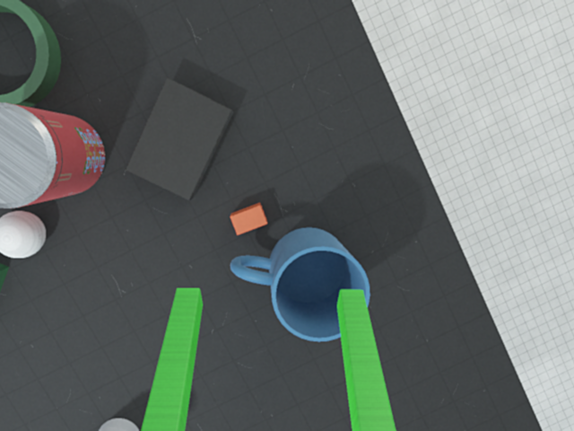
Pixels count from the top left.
The straight-line distance between the ball at column 19, row 234 and the surface at column 487, row 400 is 48.9 centimetres.
The straight-line distance between the mug at column 307, row 281 and the box at column 178, row 139 is 18.3 centimetres.
The straight-line distance between the can at column 23, row 154 and the block at column 248, row 218 is 18.7 centimetres.
The straight-line distance between the surface at column 249, row 249 and the surface at column 465, row 74 is 96.1 centimetres.
The straight-line distance between the surface at column 332, row 191 and the surface at column 566, row 227 is 107.7 centimetres.
The straight-line distance between the surface at column 520, row 216 and the surface at column 366, row 35 is 99.5 centimetres.
The extra depth of the mug at column 307, row 281 over the can at column 23, row 154 is 13.7 centimetres.
The distance between the lens and the ball at column 19, row 234 is 37.6 centimetres.
